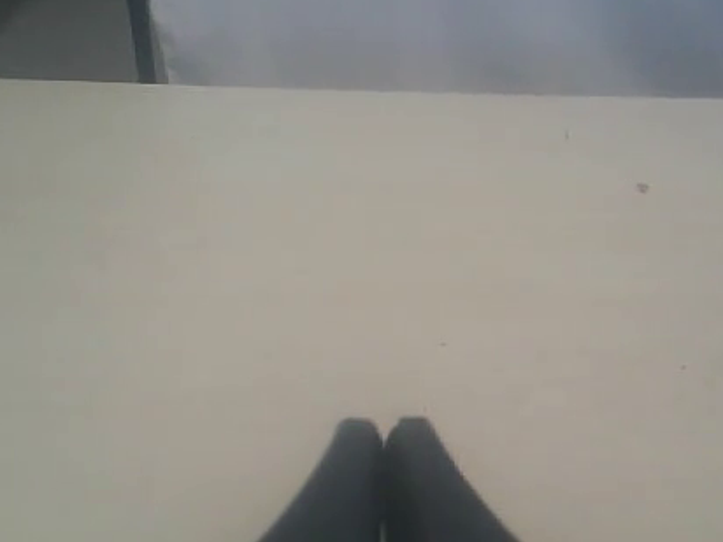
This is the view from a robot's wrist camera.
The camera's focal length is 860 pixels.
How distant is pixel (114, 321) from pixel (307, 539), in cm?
36.2 cm
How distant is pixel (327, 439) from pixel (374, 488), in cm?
27.5 cm
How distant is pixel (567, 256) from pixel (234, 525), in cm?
25.7 cm
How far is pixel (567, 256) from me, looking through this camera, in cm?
49.4 cm
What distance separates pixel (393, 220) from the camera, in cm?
52.0 cm
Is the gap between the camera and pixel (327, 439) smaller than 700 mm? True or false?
true
